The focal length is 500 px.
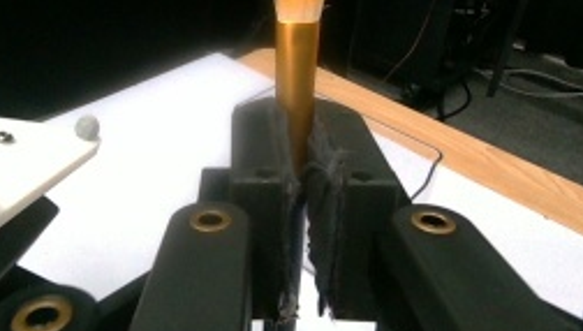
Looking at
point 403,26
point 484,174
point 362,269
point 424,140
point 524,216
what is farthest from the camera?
point 403,26

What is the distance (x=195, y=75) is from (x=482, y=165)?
320mm

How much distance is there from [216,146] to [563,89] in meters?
1.870

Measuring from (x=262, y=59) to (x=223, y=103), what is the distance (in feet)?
0.471

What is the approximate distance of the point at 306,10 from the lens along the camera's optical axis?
0.081 meters

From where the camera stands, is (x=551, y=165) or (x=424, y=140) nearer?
(x=424, y=140)

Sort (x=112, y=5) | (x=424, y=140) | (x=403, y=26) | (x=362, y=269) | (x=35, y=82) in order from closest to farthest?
(x=362, y=269), (x=424, y=140), (x=35, y=82), (x=112, y=5), (x=403, y=26)

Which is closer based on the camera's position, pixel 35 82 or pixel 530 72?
pixel 35 82

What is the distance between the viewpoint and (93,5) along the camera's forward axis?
0.972 metres

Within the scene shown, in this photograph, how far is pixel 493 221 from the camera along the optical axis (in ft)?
1.396

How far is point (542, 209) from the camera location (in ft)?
1.551

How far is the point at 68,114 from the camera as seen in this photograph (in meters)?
0.491

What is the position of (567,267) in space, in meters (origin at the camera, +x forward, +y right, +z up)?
(0.394, 0.200, -0.073)

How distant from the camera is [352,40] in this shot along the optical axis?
156.7 centimetres

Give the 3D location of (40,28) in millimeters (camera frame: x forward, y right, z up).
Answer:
(897, -478, 259)

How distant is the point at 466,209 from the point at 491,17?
62.48 inches

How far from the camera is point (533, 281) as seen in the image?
1.248ft

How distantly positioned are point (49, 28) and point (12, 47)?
0.265 feet

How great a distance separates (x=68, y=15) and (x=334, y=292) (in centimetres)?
101.2

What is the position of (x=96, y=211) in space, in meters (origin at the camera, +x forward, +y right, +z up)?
(0.390, -0.155, -0.037)

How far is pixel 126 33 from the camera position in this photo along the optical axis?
3.531ft

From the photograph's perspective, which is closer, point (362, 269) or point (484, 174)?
point (362, 269)

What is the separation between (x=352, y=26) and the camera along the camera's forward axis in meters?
1.525
